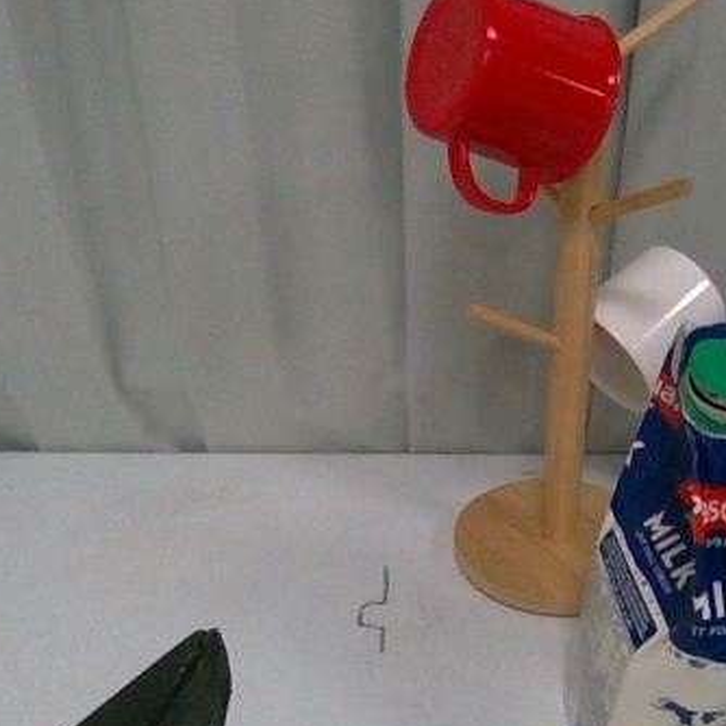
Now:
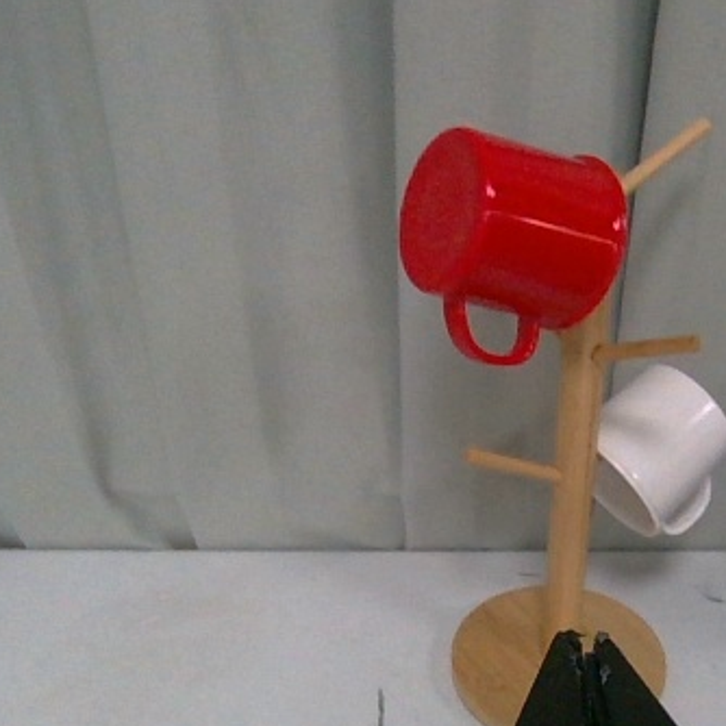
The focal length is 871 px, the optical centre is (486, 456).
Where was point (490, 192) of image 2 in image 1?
[491, 34]
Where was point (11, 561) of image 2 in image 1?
[27, 462]
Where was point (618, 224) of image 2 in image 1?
[612, 80]
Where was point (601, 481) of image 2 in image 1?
[599, 359]
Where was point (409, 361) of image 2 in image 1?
[414, 248]
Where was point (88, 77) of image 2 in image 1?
out of view
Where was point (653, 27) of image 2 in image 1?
out of view
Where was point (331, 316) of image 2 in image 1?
[338, 203]
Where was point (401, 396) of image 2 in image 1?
[405, 287]
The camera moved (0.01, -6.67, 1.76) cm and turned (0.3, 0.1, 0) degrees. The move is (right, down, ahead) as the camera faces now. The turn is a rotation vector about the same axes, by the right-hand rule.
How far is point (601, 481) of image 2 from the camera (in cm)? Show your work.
In image 1: (599, 359)
Lens distortion: small
With the camera's turn undone = (599, 359) rotated by (-0.3, -0.1, 0) degrees = (597, 364)
Shift in y = 364 - 481 = -117 px
Pixels from centre = 364 - 456 = -92 px
Depth = (focal length · move down - pixels from centre · move ahead) / shift = (871 · (-6.67) - (-92) · 1.76) / (-117) = (-5809.57 - (-161.92)) / (-117) = -5647.65 / (-117) = 48.3 cm
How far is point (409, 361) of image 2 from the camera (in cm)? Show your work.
In image 1: (414, 248)
Lens distortion: small
With the camera's turn undone = (414, 248) rotated by (-0.3, -0.1, 0) degrees = (413, 253)
Shift in y = 253 - 361 = -108 px
Pixels from centre = 253 - 456 = -203 px
Depth = (focal length · move down - pixels from centre · move ahead) / shift = (871 · (-6.67) - (-203) · 1.76) / (-108) = (-5809.57 - (-357.28)) / (-108) = -5452.29 / (-108) = 50.5 cm
